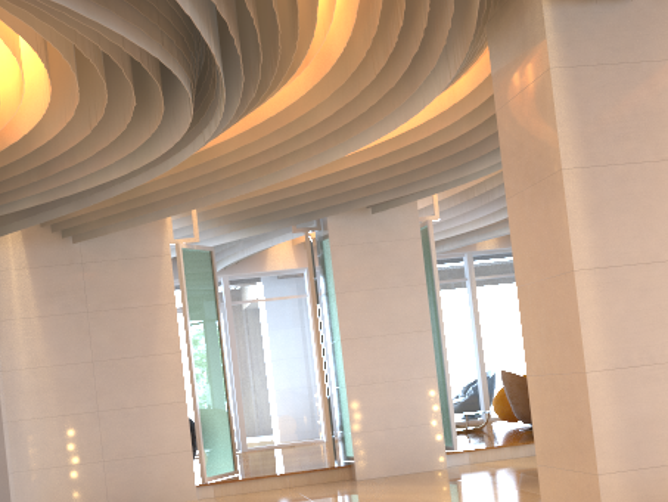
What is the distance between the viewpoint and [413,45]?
31.6ft

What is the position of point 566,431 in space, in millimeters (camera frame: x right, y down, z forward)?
(1501, 1163, 8309)

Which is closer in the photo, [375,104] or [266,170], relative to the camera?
[375,104]

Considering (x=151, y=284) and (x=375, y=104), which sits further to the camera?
(x=151, y=284)

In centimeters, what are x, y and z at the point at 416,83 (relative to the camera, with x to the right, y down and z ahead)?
(66, -132, 1041)

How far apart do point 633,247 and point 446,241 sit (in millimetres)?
15937

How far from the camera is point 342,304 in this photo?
1741 centimetres

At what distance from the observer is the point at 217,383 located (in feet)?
59.0

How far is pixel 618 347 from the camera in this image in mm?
7906

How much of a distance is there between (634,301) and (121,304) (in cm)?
1042

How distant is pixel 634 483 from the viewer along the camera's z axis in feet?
25.7

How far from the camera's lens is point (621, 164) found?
26.4ft

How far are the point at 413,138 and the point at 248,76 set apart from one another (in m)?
4.03

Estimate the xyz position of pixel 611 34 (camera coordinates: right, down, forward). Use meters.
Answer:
(1.72, -1.34, 8.12)

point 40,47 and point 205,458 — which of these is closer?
point 40,47

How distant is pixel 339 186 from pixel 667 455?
8985mm

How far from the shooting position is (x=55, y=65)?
11.8m

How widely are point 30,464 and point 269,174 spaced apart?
556cm

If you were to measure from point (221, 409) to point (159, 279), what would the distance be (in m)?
2.04

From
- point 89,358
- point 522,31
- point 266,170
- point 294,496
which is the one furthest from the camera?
point 89,358

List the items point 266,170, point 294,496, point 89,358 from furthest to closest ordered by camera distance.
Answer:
point 89,358
point 294,496
point 266,170

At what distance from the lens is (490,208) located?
19.7m

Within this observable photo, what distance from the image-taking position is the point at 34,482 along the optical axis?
664 inches
